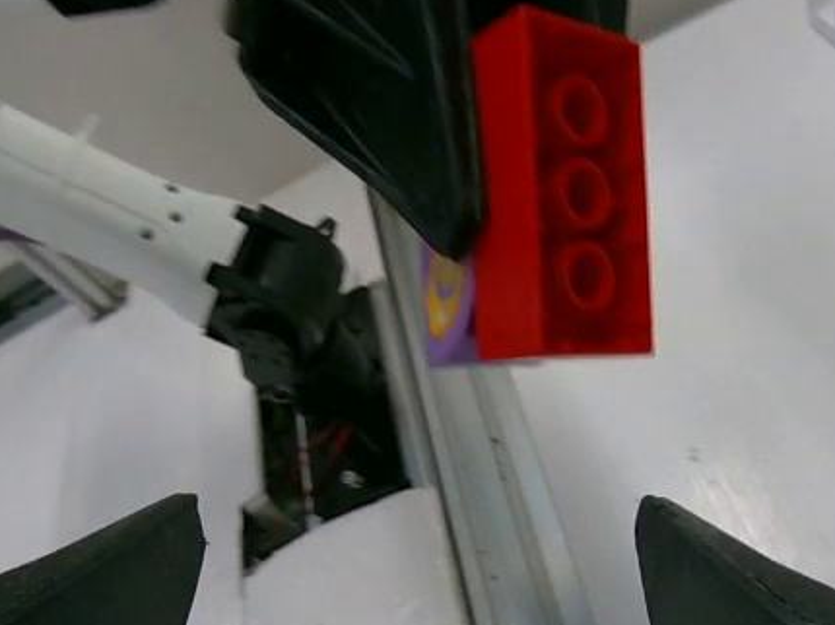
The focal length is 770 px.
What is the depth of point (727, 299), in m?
0.469
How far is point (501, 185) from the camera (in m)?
0.142
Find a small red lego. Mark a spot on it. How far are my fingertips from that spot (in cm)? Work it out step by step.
Where the fingertips would meet: at (415, 513), depth ≈ 14.9 cm
Small red lego: at (560, 255), depth ≈ 14.3 cm
Ahead = object depth − fingertip depth = 14.3 − 14.9 = -0.6 cm
Right of the fingertips ≈ 2.7 cm
Down from the fingertips ≈ -4.9 cm
Straight-line distance = √(ahead² + right² + down²) = √((-0.6)² + 2.7² + (-4.9)²) = 5.6 cm
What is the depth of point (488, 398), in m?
0.510
